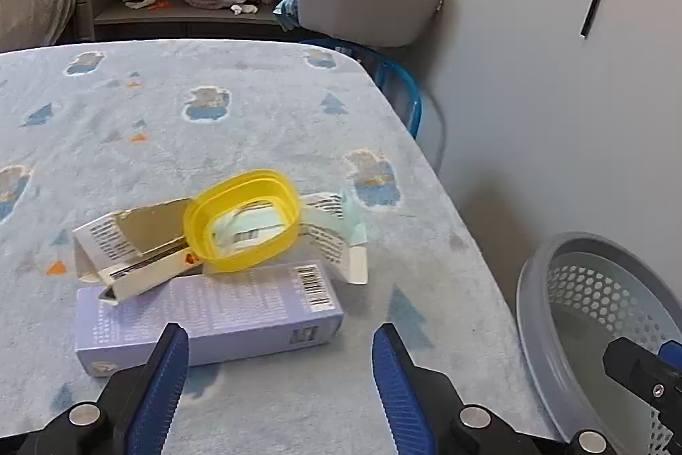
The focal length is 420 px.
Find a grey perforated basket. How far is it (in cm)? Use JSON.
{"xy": [587, 293], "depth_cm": 36.0}
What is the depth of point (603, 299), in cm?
35.4
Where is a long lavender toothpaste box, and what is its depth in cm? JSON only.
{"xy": [275, 308], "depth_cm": 22.9}
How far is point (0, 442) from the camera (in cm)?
6.8
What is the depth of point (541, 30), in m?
0.555
